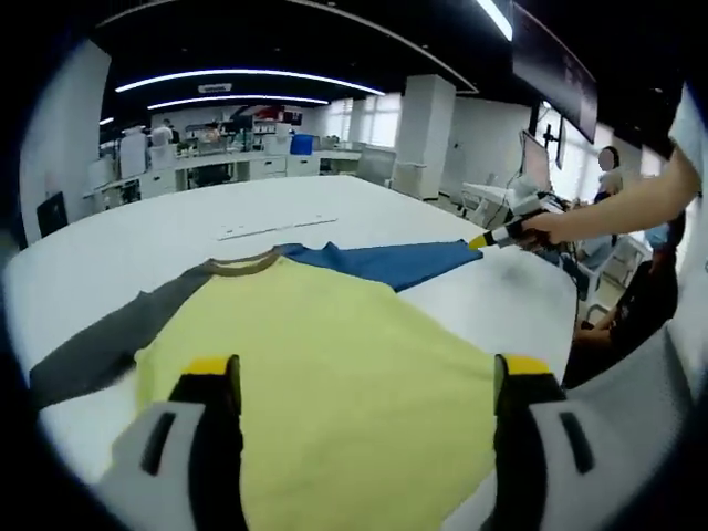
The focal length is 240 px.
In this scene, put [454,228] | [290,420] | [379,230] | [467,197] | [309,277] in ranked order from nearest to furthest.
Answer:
[290,420] → [309,277] → [379,230] → [454,228] → [467,197]

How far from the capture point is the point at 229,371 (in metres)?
0.082

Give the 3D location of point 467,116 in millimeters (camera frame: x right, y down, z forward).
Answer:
(2272, -3179, 4106)

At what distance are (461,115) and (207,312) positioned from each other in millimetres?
5670

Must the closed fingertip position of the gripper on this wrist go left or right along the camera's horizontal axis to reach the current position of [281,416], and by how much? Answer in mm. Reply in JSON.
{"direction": "left", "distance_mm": 69}

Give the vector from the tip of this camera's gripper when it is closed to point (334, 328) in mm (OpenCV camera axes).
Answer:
(-33, 28, 139)

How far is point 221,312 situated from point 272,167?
7.457ft

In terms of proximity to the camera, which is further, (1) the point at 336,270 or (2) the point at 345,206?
(2) the point at 345,206

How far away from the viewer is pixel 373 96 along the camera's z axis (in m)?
5.136

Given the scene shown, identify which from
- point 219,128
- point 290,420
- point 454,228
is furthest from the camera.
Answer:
point 219,128

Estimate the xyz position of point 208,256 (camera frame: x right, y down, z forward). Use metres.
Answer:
(-0.287, -0.008, 0.360)

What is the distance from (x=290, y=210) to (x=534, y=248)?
2.024ft

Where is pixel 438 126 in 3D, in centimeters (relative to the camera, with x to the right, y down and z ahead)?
(138.6, -251.0, 372.6)

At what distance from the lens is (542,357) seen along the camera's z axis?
0.770 ft

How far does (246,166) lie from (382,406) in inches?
100.81

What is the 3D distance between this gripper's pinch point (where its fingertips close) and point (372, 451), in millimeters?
105

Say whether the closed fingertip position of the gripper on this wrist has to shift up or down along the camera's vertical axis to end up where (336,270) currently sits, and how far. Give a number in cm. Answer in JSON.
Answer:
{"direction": "up", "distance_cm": 3.4}

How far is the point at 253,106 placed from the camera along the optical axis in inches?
201.44

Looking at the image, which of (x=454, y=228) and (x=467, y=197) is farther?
(x=467, y=197)

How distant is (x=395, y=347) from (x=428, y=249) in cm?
29.6

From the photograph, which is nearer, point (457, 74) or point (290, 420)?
point (290, 420)

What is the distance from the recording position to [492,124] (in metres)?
3.768

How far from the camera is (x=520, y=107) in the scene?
3198mm

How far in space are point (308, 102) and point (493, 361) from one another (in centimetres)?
757.5

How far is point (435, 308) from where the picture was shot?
0.321 m

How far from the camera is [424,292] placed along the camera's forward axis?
353 mm

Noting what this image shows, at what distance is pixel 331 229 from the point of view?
530 mm
